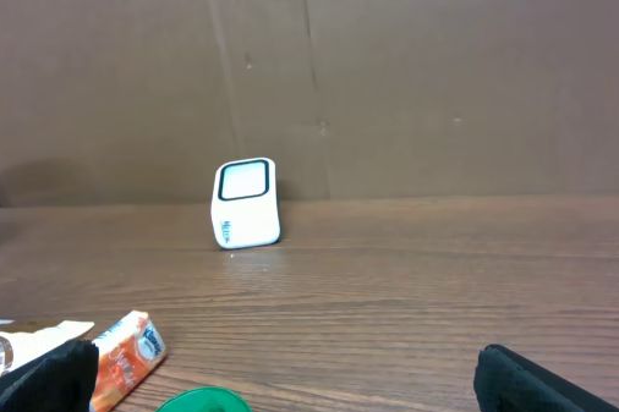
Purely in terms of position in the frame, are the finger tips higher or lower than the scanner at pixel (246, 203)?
lower
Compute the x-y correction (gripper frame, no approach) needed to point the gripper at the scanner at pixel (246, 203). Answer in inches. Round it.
left 2, then down 5
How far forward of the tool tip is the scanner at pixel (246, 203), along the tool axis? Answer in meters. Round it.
0.41
